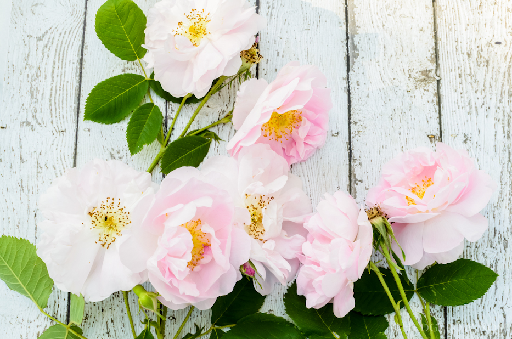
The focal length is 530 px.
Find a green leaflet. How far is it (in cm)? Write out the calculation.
Pixel: (455, 282)
Edge pixels: (417, 289), (497, 276)
Size in pixels = sqrt((497 - 417)**2 + (289 - 276)**2) = 81 px
Real size ~ 4.9 cm
Distance from the camera = focal length * real size / size in pixels = 530 * 4.9 / 81 = 32.1 cm
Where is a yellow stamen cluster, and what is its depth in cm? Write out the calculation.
Pixel: (109, 221)
Edge pixels: (103, 247), (114, 199)
Size in pixels = sqrt((114 - 103)**2 + (247 - 199)**2) = 49 px
Real size ~ 2.7 cm
Distance from the camera = focal length * real size / size in pixels = 530 * 2.7 / 49 = 29.2 cm
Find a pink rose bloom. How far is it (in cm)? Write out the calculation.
Pixel: (266, 210)
Edge pixels: (246, 147), (287, 282)
Size in pixels = sqrt((287 - 246)**2 + (282 - 147)**2) = 141 px
Real size ~ 8.0 cm
Distance from the camera = focal length * real size / size in pixels = 530 * 8.0 / 141 = 30.1 cm
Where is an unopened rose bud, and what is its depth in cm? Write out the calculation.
Pixel: (146, 299)
Edge pixels: (135, 286), (159, 313)
Size in pixels = sqrt((159 - 135)**2 + (313 - 286)**2) = 36 px
Real size ~ 1.9 cm
Distance from the camera = focal length * real size / size in pixels = 530 * 1.9 / 36 = 28.0 cm
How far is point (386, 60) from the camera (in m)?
0.355
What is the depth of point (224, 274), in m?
0.280
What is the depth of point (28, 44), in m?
0.352
